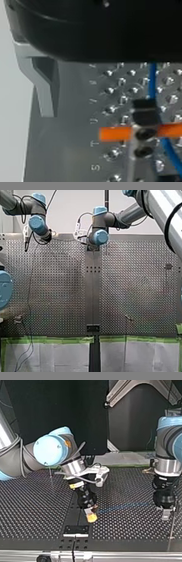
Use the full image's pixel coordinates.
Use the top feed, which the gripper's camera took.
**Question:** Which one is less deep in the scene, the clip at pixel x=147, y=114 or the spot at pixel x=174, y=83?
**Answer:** In this photo, of the clip at pixel x=147, y=114 and the spot at pixel x=174, y=83, the one closer to the camera is the clip at pixel x=147, y=114.

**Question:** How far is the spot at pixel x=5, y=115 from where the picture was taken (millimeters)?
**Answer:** The z-distance from the camera to the spot at pixel x=5, y=115 is 306 mm.

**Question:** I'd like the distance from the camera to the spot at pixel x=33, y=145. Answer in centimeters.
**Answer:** From where the picture was taken, the spot at pixel x=33, y=145 is about 27.0 cm away.

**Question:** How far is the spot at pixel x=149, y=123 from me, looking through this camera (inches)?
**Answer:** The spot at pixel x=149, y=123 appears at a camera distance of 3.0 in.

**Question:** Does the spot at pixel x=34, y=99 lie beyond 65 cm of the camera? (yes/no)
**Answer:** No.

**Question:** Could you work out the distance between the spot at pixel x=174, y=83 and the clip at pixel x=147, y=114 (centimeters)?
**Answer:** The distance from the spot at pixel x=174, y=83 to the clip at pixel x=147, y=114 is 23.7 cm.

